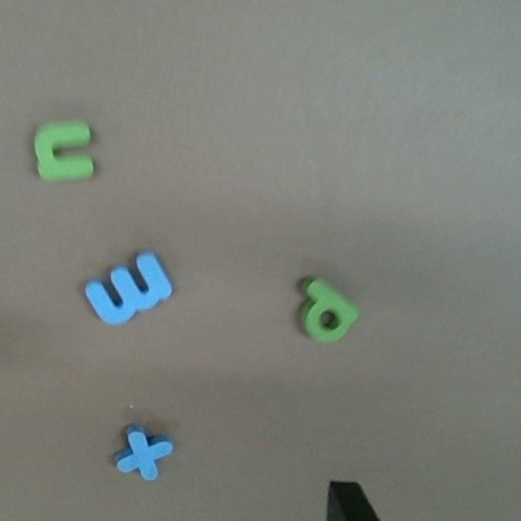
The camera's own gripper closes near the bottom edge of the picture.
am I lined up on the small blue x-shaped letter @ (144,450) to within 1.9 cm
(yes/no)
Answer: No.
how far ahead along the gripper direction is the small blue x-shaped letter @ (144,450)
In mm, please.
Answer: Approximately 143 mm.
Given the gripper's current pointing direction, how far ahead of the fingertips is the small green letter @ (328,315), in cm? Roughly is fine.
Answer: Approximately 15 cm.
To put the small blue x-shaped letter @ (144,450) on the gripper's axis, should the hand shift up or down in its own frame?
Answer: Down.
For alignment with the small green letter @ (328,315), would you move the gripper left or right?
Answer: Right.
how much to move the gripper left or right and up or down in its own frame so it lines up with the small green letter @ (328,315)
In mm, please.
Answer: 84 mm to the right and 33 mm up.
